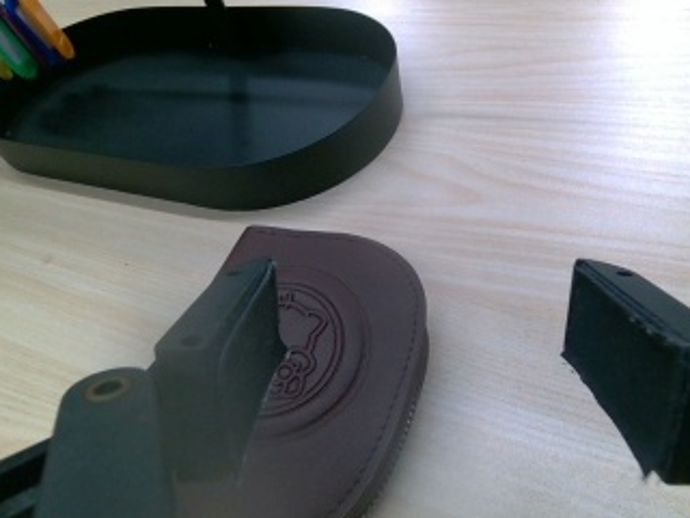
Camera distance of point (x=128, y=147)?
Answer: 30 cm from the camera.
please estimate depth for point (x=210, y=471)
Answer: Its depth is about 7 cm.
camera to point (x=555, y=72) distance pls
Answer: The camera is 26 cm from point (x=555, y=72).
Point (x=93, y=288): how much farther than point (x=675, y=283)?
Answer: Something like 6 cm.
